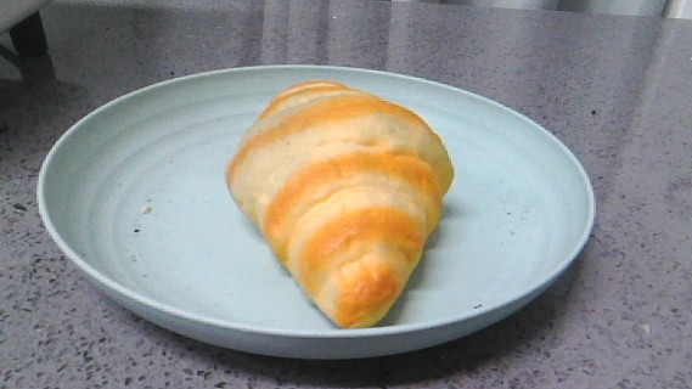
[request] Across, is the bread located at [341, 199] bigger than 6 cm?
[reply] yes
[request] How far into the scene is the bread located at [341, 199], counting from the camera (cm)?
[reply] about 19.2 cm
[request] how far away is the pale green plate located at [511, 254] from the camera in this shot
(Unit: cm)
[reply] about 23.2 cm
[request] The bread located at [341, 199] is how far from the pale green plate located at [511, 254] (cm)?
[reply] about 7.6 cm
